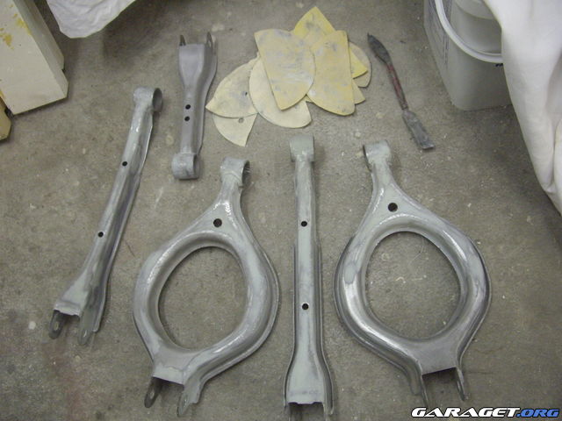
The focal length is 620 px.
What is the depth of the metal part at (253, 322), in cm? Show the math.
Edge pixels: (245, 160), (146, 406)
True span ~ 35.1 cm
Span in pixels = sqrt((245 - 146)**2 + (406 - 160)**2) = 265 px
Distance from the camera = focal length * true span / span in pixels = 620 * 35.1 / 265 = 82.1 cm
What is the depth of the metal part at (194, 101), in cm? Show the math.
Edge pixels: (197, 42), (189, 180)
True span ~ 20.9 cm
Span in pixels = sqrt((197 - 189)**2 + (180 - 42)**2) = 138 px
Distance from the camera = focal length * true span / span in pixels = 620 * 20.9 / 138 = 93.9 cm
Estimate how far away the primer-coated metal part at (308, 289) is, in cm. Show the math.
Edge pixels: (300, 134), (324, 420)
True span ~ 37.3 cm
Span in pixels = sqrt((324 - 300)**2 + (420 - 134)**2) = 287 px
Distance from the camera = focal length * true span / span in pixels = 620 * 37.3 / 287 = 80.6 cm
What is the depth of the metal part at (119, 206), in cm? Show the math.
Edge pixels: (151, 88), (80, 342)
True span ~ 38.0 cm
Span in pixels = sqrt((151 - 80)**2 + (342 - 88)**2) = 264 px
Distance from the camera = focal length * true span / span in pixels = 620 * 38.0 / 264 = 89.2 cm
